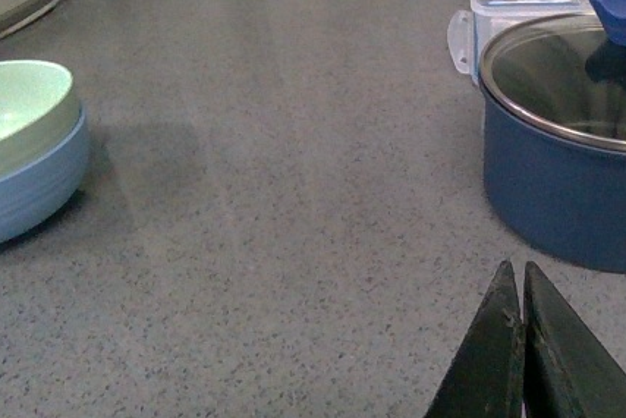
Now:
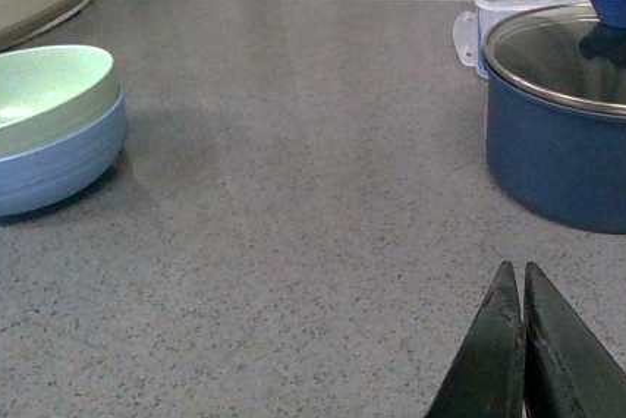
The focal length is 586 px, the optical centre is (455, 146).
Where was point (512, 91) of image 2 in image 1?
[512, 120]
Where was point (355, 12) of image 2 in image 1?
[344, 10]
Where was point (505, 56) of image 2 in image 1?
[503, 73]
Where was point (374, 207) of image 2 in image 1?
[361, 241]
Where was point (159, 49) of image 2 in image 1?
[134, 52]
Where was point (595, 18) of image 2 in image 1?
[602, 31]
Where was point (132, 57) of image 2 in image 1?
[105, 63]
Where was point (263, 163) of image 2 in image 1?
[241, 188]
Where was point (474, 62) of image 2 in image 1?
[469, 69]
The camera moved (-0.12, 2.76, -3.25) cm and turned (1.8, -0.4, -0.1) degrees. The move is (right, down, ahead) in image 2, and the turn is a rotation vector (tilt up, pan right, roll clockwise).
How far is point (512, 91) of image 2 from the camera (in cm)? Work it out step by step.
Match in image 1: (512, 120)
Lens distortion: small
Corrected for the turn = (512, 120) rotated by (-1.8, 0.4, 0.1) degrees = (516, 139)
Disparity in y = 139 − 91 = 48 px
Pixels from centre = 139 − 146 = -7 px
Depth = (focal length × move down − pixels from centre × move ahead) / disparity = (586 × 2.76 − (-7) × (-3.25)) / 48 = (1617.36 − 22.75) / 48 = 1594.61 / 48 = 33.2 cm
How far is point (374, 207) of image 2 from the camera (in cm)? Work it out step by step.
Match in image 1: (361, 241)
Lens distortion: small
Corrected for the turn = (361, 241) rotated by (-1.8, 0.4, 0.1) degrees = (364, 260)
Disparity in y = 260 − 207 = 53 px
Pixels from centre = 260 − 146 = 114 px
Depth = (focal length × move down − pixels from centre × move ahead) / disparity = (586 × 2.76 − 114 × (-3.25)) / 53 = (1617.36 − (-370.5)) / 53 = 1987.86 / 53 = 37.5 cm
